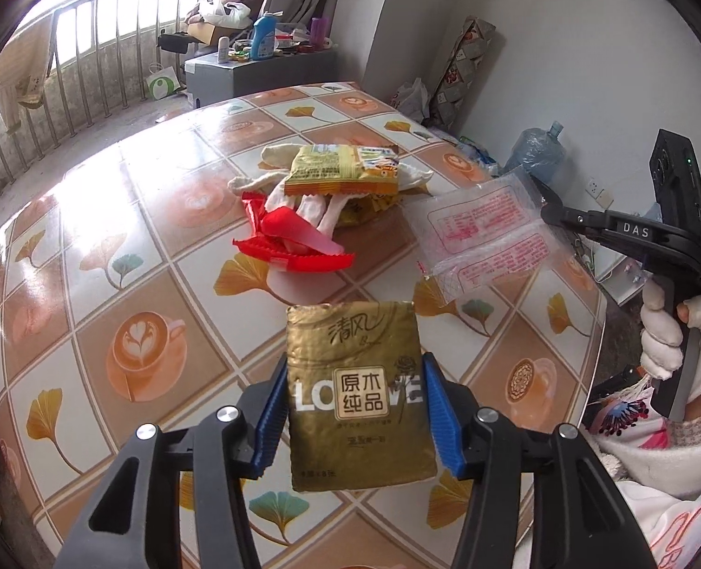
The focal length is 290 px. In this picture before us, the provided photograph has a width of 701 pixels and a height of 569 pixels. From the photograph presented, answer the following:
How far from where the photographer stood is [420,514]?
0.403 ft

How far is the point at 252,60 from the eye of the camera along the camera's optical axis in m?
0.72

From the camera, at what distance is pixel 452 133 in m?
1.51

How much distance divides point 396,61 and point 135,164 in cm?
136.8

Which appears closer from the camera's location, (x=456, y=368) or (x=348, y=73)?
(x=456, y=368)

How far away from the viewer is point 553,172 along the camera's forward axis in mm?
1081

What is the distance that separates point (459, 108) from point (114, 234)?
178.5 cm

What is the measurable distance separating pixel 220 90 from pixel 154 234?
0.91m

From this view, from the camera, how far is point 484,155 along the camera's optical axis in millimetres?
1381

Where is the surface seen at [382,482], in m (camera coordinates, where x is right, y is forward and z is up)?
(0.011, 0.079, -0.067)

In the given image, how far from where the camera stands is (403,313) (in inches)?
4.31

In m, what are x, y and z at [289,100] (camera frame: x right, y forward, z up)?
(-0.094, 0.368, 0.286)

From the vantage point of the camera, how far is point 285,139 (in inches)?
11.75

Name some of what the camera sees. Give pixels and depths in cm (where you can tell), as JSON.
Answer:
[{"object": "tiled table", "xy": [135, 267], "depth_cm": 17.6}, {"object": "water jug", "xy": [537, 151]}, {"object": "cluttered cabinet", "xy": [256, 67], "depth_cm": 73.5}, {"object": "white cloth glove", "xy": [307, 202], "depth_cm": 20.4}, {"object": "gold tissue pack", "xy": [358, 392], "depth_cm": 9.3}, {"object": "yellow snack packet", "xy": [342, 172], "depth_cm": 18.5}]

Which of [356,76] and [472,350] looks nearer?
[472,350]

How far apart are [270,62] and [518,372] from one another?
3.645 ft

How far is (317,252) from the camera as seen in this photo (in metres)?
0.18

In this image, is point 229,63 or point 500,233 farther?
point 229,63
